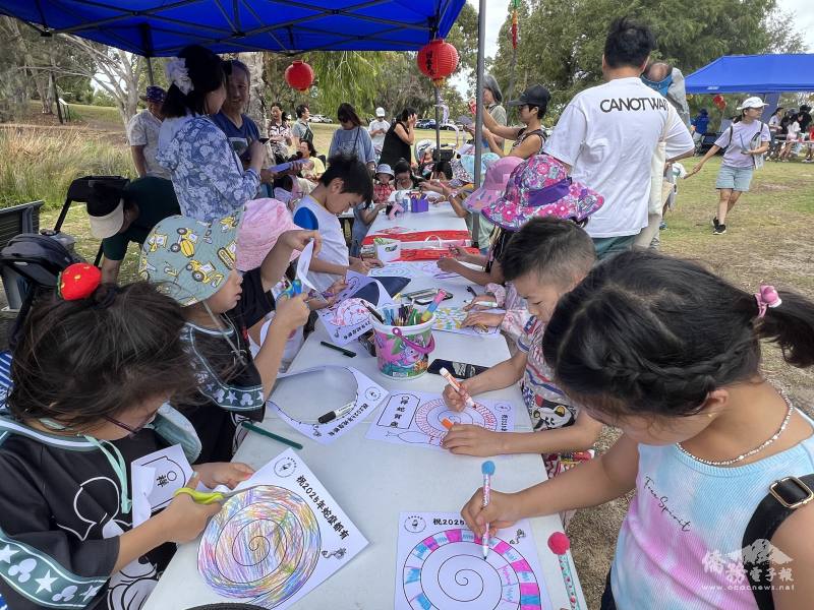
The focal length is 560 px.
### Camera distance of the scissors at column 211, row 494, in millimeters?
Approximately 796 mm.

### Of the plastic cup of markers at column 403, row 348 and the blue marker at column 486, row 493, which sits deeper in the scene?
The plastic cup of markers is more distant.

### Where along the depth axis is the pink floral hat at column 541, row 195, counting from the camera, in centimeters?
Looks like 145.0 cm.

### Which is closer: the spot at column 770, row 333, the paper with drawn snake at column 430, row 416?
It looks like the spot at column 770, row 333 is nearer.

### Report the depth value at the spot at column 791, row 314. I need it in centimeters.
I'd estimate 61.1 cm.

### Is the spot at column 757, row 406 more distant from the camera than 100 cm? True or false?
false

